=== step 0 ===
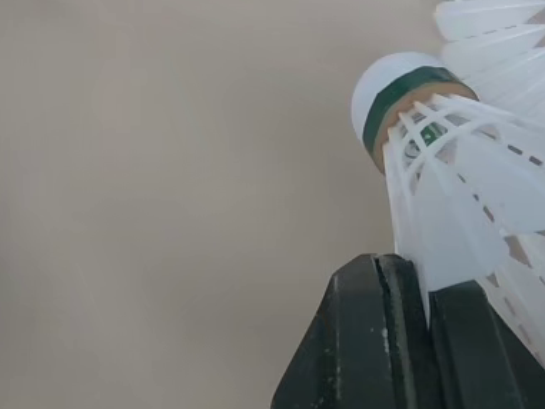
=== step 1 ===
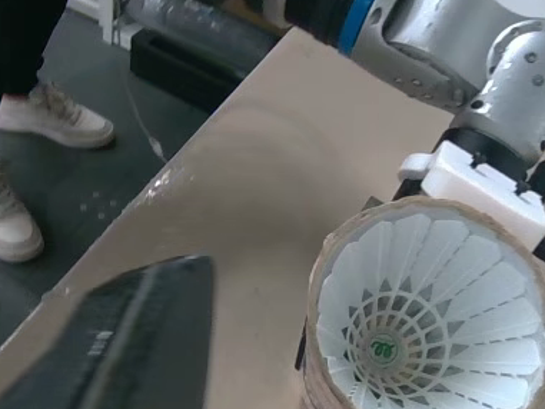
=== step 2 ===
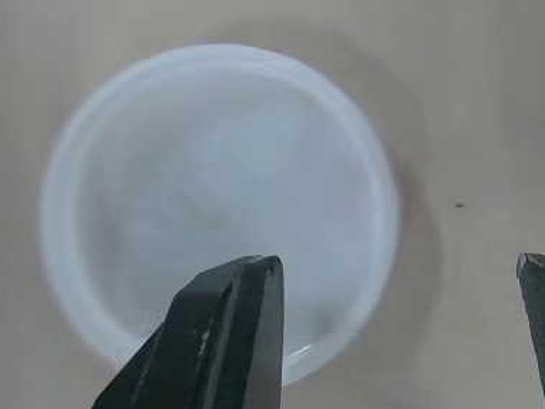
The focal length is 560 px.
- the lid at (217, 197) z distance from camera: 4.7 inches.
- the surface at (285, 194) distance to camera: 4.7 inches.
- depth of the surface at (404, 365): 4.3 inches.
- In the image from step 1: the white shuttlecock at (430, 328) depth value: 8.3 inches.
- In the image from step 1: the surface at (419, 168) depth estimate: 9.1 inches.
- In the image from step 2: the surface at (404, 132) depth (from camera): 4.5 inches.
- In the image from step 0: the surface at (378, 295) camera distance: 2.8 inches.
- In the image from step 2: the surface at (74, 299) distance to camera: 4.7 inches.
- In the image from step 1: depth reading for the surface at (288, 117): 15.5 inches.
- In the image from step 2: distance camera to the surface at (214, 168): 4.7 inches.
